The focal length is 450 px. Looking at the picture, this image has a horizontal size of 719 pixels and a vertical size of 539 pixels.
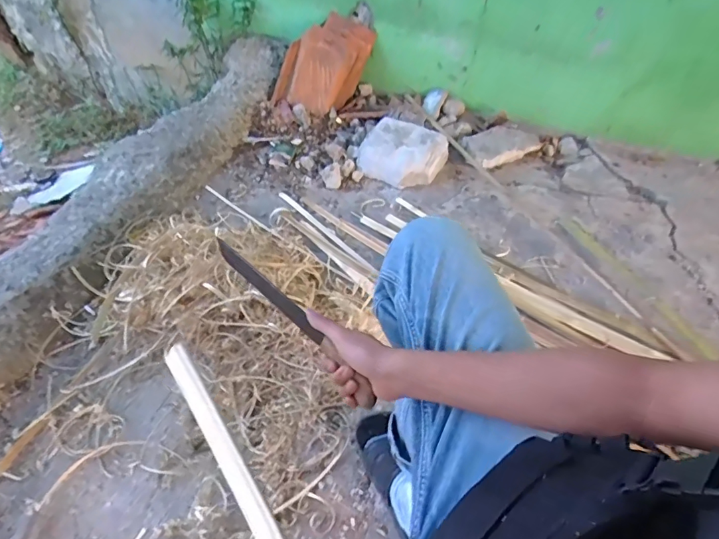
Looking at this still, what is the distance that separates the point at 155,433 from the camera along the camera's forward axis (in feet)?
2.783

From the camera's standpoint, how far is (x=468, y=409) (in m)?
0.483

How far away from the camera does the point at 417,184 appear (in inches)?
54.13

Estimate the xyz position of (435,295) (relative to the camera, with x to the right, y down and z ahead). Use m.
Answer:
(0.094, 0.032, 0.559)

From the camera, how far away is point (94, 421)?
0.863 metres

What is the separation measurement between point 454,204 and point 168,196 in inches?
32.27

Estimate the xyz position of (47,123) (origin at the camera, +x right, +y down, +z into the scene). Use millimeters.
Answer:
(-1572, -738, 2277)

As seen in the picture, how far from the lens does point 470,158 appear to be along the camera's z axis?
1420 millimetres

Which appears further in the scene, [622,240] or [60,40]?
[60,40]

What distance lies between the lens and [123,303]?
1039mm

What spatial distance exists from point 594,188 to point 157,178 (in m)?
1.254

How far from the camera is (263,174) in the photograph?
1412 mm

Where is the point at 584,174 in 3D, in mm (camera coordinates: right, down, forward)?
(677, -287, 1362)

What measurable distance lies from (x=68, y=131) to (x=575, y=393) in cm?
255.0

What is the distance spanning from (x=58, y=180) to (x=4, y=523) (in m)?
1.744

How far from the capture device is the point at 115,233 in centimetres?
114.9

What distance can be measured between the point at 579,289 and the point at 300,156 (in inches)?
35.68

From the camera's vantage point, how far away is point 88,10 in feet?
6.800

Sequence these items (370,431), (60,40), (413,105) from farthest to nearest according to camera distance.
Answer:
(60,40), (413,105), (370,431)

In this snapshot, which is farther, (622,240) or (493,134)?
(493,134)

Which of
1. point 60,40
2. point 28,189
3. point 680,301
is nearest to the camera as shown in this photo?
point 680,301

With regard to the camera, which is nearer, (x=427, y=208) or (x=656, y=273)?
(x=656, y=273)

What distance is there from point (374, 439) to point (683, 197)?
1.068m
